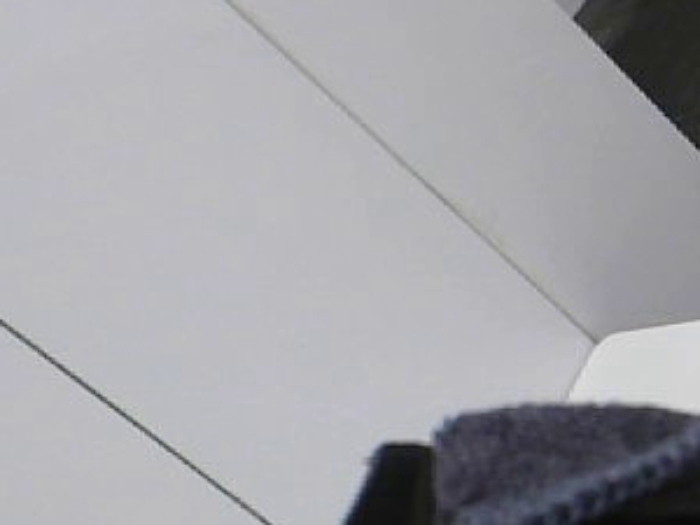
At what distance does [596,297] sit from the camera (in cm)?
141.2

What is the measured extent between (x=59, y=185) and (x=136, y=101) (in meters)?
0.118

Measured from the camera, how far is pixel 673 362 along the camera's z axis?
3.874 feet

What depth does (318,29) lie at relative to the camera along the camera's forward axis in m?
1.278

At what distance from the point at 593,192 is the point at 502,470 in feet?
4.494

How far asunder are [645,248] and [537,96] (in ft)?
0.802

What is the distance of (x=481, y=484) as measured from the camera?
0.105 meters

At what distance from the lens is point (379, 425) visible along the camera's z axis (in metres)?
1.249

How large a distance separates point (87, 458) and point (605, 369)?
22.29 inches

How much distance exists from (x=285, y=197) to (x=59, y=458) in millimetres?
347

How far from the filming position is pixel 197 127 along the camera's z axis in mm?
1189

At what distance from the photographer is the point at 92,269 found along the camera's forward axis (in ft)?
3.667

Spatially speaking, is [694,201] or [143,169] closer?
[143,169]

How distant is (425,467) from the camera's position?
4.30 inches

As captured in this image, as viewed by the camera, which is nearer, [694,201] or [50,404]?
[50,404]

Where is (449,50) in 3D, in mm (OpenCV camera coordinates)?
(118, -254, 1364)

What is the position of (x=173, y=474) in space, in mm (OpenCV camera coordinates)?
(-168, 204, 1137)

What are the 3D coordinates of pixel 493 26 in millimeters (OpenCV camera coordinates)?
(177, -292, 1406)

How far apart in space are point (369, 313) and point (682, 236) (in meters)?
0.497

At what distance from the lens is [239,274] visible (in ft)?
3.910
